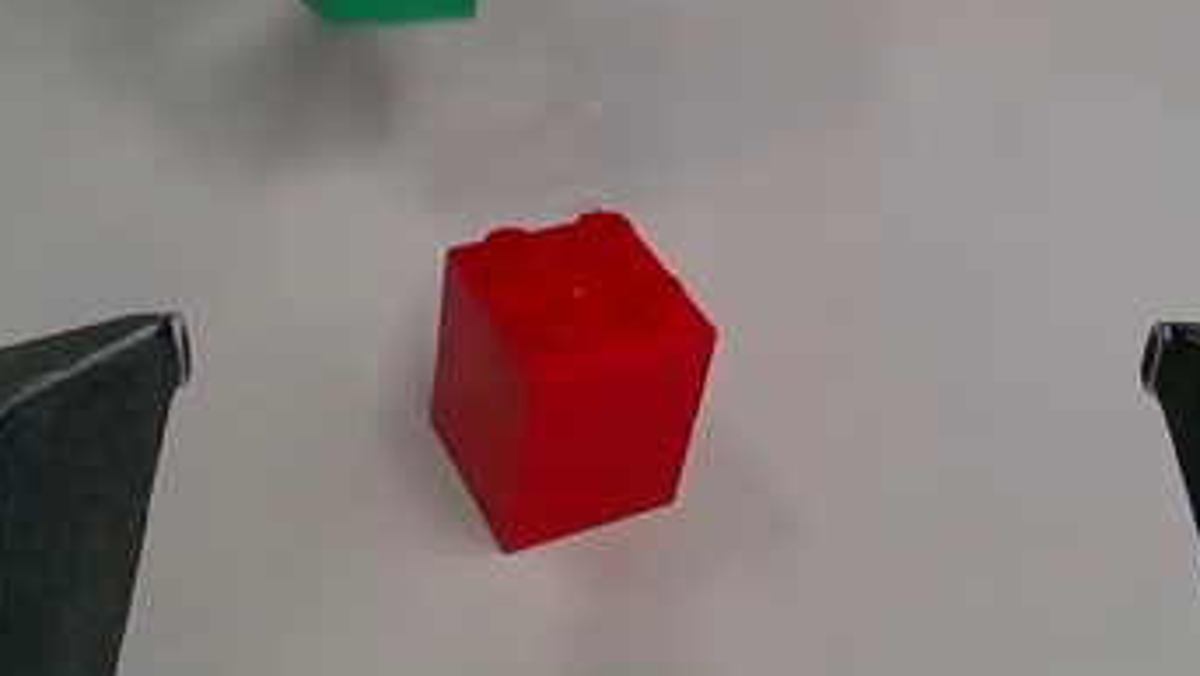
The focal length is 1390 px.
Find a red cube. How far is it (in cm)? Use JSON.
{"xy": [575, 348], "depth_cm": 18.4}
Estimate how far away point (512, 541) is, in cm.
20.1
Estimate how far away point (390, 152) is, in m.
0.275
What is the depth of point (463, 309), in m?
0.195
